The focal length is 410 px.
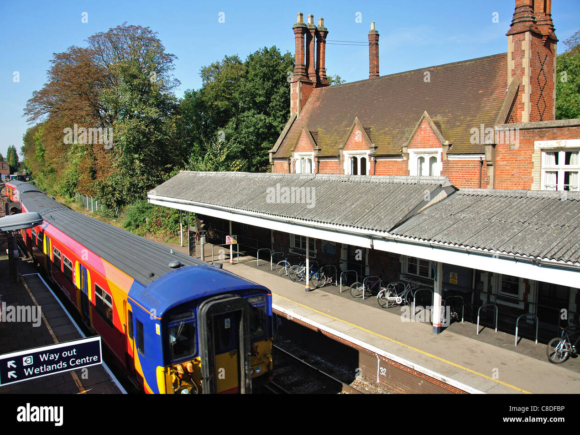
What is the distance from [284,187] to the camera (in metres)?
16.2

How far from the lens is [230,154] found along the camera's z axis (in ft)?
106

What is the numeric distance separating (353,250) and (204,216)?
11142 mm

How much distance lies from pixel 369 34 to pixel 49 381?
1146 inches

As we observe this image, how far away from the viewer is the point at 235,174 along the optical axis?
65.9 ft

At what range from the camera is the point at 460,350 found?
9524 mm

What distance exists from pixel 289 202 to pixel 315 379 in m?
6.70

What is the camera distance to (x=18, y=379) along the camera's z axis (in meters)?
5.05

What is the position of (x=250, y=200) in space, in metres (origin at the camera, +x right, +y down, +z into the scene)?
(-1.54, -0.68, 15.93)

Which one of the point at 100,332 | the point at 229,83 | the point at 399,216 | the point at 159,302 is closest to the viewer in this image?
the point at 159,302

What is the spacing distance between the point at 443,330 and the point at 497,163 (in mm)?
6336

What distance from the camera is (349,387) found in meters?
8.79

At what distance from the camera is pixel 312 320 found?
11319 millimetres

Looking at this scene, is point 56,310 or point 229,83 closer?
point 56,310

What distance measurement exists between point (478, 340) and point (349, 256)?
6.70 meters

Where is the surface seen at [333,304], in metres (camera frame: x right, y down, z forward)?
(1.38, 2.77, 13.06)

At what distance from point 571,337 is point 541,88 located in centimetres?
1006

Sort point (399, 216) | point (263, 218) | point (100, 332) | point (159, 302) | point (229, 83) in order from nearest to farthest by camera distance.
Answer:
point (159, 302), point (100, 332), point (399, 216), point (263, 218), point (229, 83)

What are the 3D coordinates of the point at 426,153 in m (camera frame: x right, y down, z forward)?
(5.49, -2.57, 16.44)

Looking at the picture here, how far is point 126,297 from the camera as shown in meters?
6.91

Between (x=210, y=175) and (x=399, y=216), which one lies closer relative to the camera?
(x=399, y=216)

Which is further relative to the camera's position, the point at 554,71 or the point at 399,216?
the point at 554,71

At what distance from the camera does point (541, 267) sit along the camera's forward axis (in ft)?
25.1
